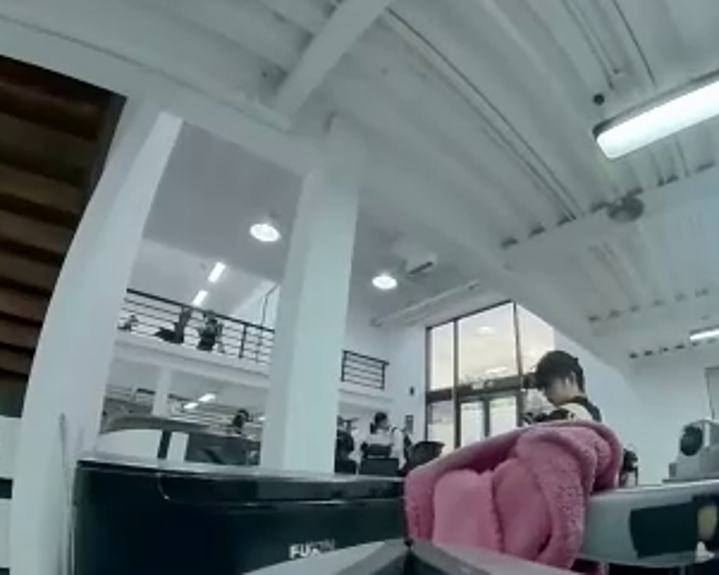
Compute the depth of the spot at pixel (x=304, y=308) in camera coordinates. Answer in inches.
57.1
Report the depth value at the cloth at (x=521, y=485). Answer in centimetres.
10.8
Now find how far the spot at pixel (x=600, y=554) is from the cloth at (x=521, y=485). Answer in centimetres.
5.3
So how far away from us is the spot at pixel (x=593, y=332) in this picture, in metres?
3.632
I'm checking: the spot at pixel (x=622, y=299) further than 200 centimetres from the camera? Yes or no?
Yes.
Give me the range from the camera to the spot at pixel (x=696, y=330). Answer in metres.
2.904
